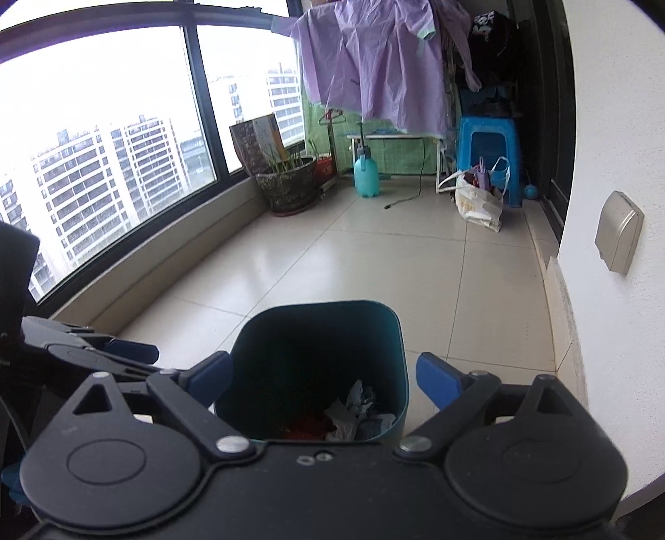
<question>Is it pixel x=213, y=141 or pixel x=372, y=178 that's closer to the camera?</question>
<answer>Pixel x=213, y=141 sits closer.</answer>
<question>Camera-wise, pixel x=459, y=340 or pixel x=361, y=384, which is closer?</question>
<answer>Pixel x=361, y=384 is in front.</answer>
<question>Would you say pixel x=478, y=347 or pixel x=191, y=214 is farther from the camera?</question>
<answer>Farther: pixel x=191, y=214</answer>
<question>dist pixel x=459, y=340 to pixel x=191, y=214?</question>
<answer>Approximately 119 centimeters.</answer>
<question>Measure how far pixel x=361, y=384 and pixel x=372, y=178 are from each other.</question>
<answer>My estimate is 133 centimeters.</answer>
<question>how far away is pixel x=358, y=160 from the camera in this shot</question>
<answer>Maybe 160 centimeters.</answer>
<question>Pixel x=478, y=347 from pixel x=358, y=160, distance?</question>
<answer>125 centimeters or so.</answer>
